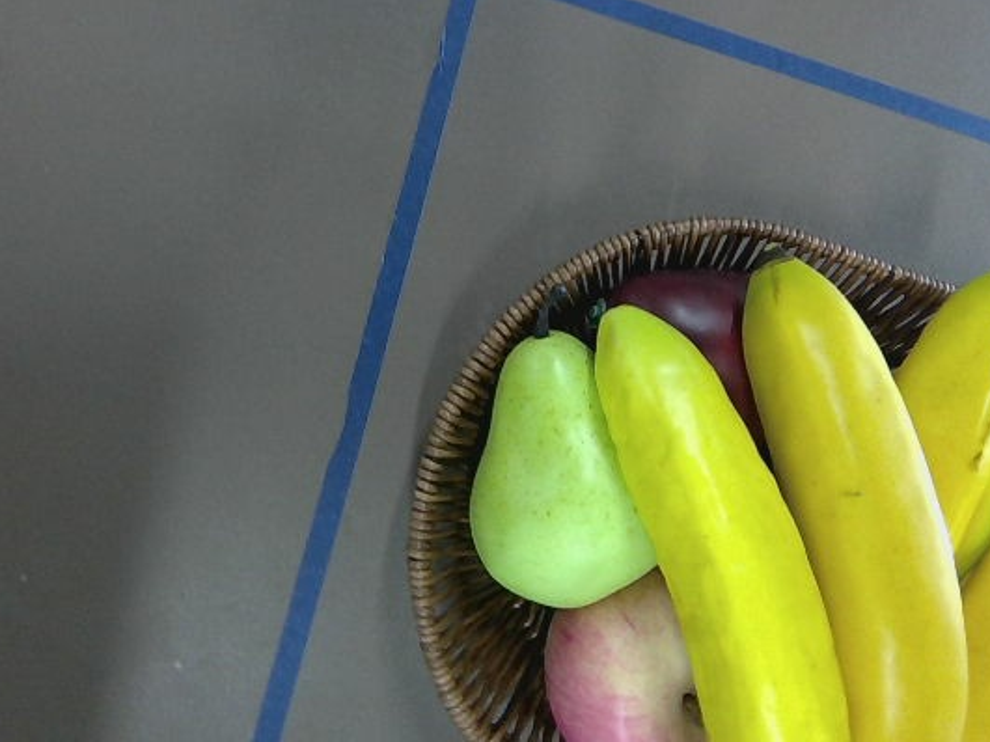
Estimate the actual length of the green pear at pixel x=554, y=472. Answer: 8.4 centimeters
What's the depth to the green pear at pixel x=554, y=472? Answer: 27.6 centimeters
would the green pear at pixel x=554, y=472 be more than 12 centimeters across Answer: no
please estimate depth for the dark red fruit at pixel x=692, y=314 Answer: 29.7 centimeters
